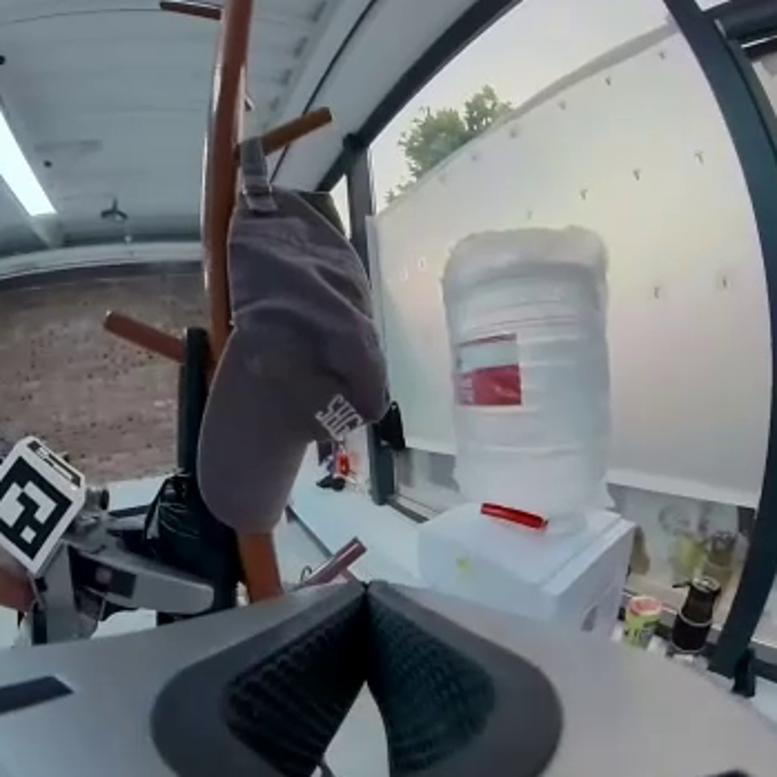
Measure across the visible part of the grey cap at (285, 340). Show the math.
Real size ≈ 9.2 cm
Opposite edges: (233, 333), (380, 355)
Size in pixels = √((380 - 233)² + (355 - 333)²) = 149 px
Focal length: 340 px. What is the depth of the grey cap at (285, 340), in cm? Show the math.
Depth = focal length · real size / size in pixels = 340 · 9.2 / 149 = 21.0 cm
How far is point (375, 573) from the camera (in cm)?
148.7
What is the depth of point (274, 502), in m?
0.24
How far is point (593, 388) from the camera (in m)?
0.43
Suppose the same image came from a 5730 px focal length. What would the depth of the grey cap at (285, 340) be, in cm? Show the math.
Depth = focal length · real size / size in pixels = 5730 · 9.2 / 149 = 353.8 cm
